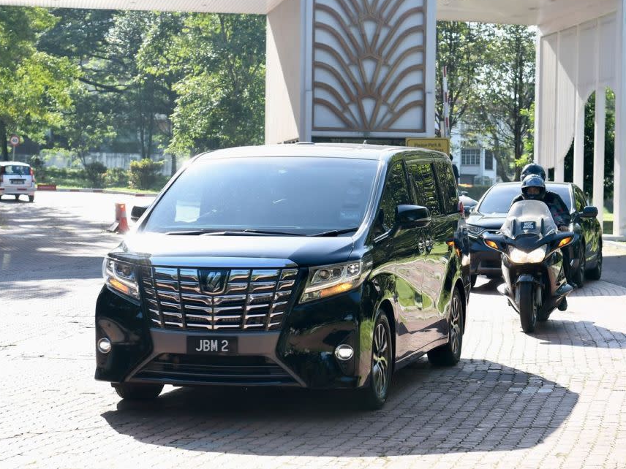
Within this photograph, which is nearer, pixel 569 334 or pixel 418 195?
pixel 418 195

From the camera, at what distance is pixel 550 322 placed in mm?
13268

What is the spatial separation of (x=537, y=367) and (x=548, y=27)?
92.4 feet

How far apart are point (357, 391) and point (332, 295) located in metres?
0.82

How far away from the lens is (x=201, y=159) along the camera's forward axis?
8.94 m

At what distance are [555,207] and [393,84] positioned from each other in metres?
14.0

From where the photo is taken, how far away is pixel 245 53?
64.9 m

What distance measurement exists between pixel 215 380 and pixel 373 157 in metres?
2.37

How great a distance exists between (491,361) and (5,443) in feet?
16.2

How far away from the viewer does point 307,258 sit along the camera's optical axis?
723 centimetres

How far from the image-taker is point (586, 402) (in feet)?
26.9

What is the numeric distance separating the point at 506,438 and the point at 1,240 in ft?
77.2

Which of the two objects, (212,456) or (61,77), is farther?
(61,77)

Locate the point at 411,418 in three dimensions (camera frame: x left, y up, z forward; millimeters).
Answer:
(-642, -1205, 7551)

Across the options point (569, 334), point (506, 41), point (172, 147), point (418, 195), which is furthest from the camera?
point (172, 147)

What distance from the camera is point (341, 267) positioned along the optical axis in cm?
730

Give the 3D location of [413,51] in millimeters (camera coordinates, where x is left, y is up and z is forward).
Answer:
(-2405, 4382, 27669)

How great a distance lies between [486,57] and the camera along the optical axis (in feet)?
184

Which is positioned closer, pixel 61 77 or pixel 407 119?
pixel 407 119

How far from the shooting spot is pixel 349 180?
329 inches

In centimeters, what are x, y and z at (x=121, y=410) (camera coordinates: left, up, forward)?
(129, -119, 775)

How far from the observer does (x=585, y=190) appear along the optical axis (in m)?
37.6

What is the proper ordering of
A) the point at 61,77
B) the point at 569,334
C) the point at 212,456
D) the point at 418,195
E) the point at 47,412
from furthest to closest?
the point at 61,77 > the point at 569,334 > the point at 418,195 > the point at 47,412 > the point at 212,456
